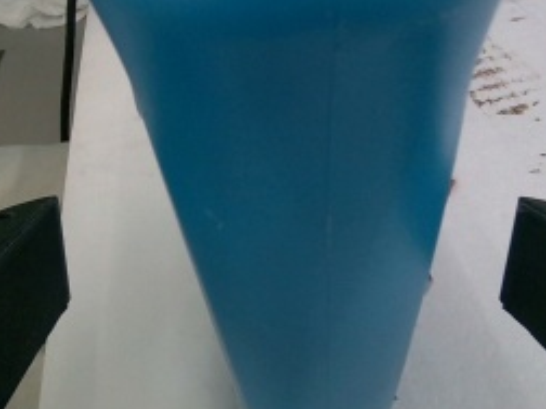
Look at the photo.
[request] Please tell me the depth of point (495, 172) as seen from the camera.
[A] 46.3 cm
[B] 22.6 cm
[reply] [B]
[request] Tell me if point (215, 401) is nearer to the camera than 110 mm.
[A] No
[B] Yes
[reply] [A]
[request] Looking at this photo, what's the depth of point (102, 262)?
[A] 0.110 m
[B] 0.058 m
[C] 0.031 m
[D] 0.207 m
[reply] [D]
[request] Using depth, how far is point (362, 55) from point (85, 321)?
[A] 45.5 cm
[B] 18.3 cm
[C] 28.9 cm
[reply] [B]
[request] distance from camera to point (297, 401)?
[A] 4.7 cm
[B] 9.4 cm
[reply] [B]
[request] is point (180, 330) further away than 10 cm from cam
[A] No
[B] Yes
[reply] [B]
